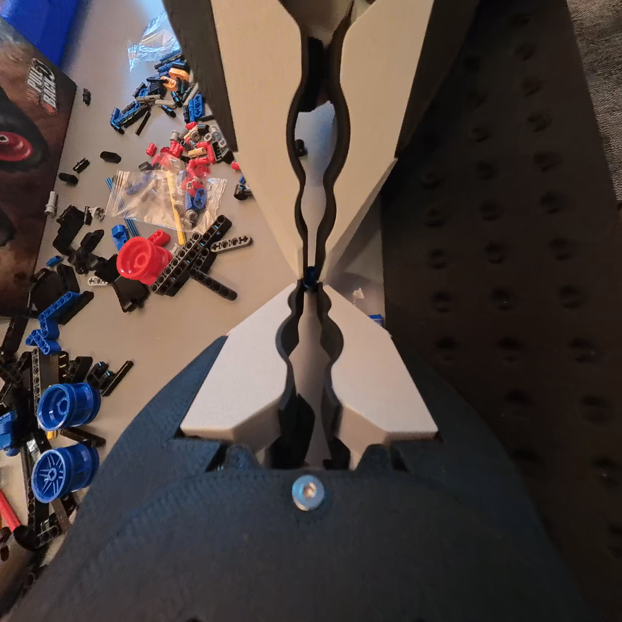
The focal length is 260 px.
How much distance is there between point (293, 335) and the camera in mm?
105

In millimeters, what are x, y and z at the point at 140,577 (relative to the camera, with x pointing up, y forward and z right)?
(-41, 40, -26)

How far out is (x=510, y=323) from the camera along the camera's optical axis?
11.1 cm

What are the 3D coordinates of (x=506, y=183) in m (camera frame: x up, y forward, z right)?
(0.060, 0.123, 0.092)

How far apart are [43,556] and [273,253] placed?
25.9 cm

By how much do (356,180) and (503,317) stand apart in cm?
8.5

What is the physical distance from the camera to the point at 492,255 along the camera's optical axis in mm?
118

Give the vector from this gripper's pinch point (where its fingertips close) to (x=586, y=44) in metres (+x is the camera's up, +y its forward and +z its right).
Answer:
(0.850, 0.695, 0.893)

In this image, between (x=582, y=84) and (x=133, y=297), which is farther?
(x=133, y=297)

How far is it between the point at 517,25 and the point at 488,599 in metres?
0.231

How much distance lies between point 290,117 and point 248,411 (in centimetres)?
9.6

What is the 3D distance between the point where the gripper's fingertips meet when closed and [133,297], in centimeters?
14.2

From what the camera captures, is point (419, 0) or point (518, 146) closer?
point (419, 0)

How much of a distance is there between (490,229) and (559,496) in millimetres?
109

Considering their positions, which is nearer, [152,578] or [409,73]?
[152,578]

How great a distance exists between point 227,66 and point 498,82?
139 millimetres

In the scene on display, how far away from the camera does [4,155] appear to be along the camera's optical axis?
226mm

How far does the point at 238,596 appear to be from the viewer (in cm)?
3.8

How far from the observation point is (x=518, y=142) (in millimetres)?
125

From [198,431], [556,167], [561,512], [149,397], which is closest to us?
[198,431]

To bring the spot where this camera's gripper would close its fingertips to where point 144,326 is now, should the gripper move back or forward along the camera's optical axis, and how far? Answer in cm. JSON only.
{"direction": "forward", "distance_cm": 4.2}

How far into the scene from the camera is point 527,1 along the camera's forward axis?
0.138 m

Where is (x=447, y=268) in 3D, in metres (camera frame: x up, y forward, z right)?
(0.020, 0.123, 0.064)

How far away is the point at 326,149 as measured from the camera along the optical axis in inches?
7.05

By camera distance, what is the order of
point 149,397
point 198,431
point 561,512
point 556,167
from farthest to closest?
1. point 149,397
2. point 556,167
3. point 561,512
4. point 198,431

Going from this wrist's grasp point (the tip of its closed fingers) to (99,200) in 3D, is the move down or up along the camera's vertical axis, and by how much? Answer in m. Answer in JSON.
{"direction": "up", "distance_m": 0.085}

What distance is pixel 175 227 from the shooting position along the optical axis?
196 mm
